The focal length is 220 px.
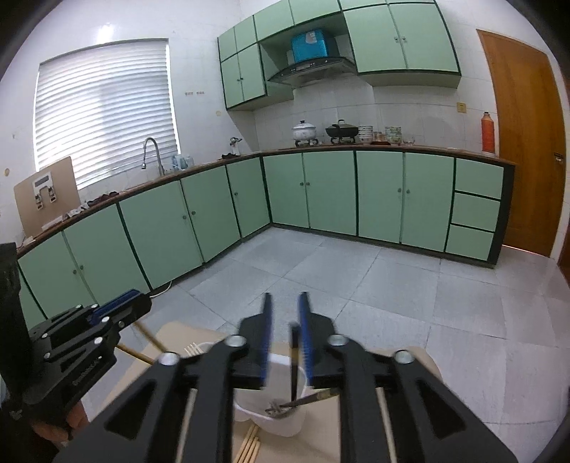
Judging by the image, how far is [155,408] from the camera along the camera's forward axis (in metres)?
0.042

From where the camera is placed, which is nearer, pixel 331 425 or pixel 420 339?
pixel 331 425

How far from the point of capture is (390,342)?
86.3 cm

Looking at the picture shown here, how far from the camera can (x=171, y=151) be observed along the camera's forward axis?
1.794 metres

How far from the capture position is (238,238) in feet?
6.483

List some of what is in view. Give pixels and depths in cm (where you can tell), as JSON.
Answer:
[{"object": "brown countertop", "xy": [356, 149], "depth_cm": 143.8}, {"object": "blinded window", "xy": [103, 114]}, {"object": "grey tiled floor", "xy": [410, 303], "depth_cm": 105.1}]

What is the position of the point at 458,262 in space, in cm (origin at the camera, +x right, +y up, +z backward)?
(130.1, -14.8, -125.8)

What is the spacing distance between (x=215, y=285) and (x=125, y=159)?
4.512 feet

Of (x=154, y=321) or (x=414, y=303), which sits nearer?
(x=414, y=303)

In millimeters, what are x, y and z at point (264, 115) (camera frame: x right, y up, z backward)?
(-256, 1599, -2409)

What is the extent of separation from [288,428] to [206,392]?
0.242 meters

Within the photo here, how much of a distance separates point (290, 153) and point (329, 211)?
0.607m

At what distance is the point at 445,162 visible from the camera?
42.00 inches

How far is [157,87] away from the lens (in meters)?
1.449

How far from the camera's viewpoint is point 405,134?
5.116ft

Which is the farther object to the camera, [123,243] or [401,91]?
[401,91]

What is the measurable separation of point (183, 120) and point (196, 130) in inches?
7.68

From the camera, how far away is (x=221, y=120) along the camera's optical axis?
214.7cm
